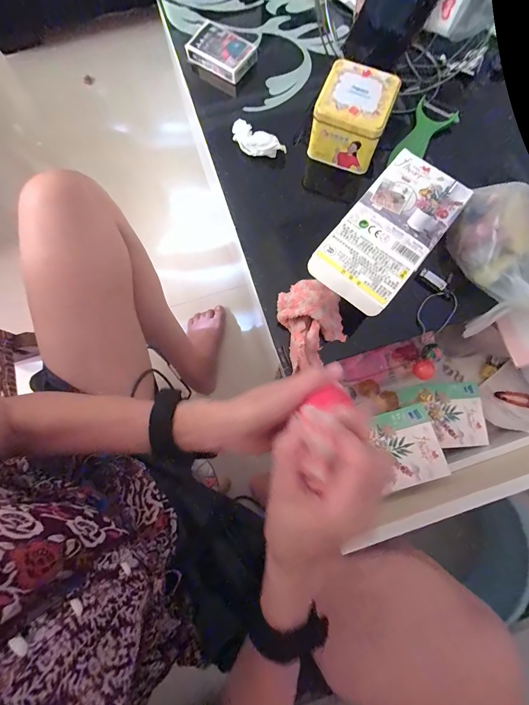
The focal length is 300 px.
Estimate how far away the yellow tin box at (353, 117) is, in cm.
40.9
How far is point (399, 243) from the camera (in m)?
0.346
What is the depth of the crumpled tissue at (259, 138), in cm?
43.0
